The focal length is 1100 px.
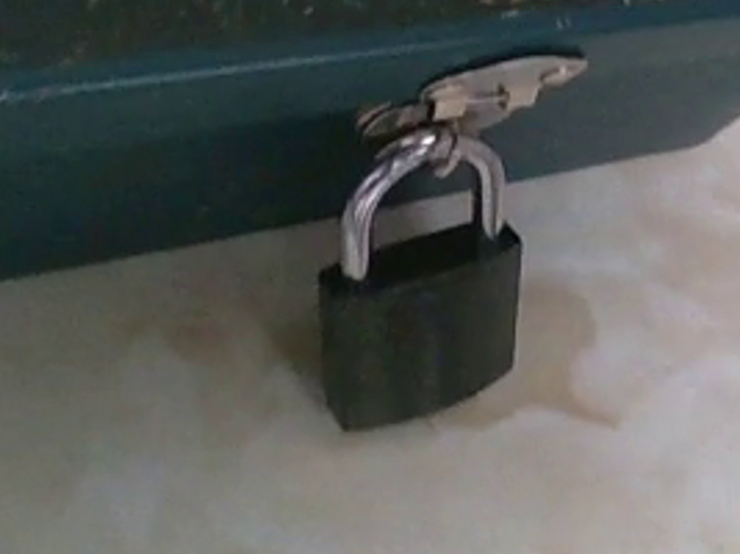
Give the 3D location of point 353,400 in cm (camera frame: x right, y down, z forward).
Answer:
(-0.2, 1.9, 17.3)

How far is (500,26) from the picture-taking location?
123 millimetres

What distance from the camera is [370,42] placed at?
117mm

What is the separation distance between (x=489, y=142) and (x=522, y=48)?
0.044 meters

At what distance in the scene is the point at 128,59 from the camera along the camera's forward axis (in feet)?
0.357

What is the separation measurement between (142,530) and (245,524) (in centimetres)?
1.5

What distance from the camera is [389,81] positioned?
0.125 meters

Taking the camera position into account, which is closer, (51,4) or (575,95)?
(51,4)

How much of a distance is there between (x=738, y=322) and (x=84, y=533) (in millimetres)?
124

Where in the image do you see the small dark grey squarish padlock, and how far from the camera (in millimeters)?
(419,319), 164 millimeters

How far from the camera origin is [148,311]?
180 mm

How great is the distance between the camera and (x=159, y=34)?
11.0 cm

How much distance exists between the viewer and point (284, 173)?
15.6 cm

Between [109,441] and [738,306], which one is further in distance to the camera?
[738,306]

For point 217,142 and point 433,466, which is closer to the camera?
point 217,142

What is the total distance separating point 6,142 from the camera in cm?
11.2

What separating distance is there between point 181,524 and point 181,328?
3.0 cm

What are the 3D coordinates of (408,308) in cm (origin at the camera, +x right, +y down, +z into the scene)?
(0.6, 0.4, 16.2)
